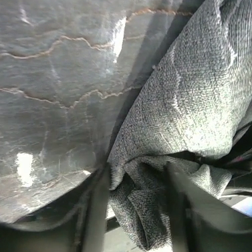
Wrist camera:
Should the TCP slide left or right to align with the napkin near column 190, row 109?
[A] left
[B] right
[B]
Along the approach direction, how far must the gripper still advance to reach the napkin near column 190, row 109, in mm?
11 millimeters.
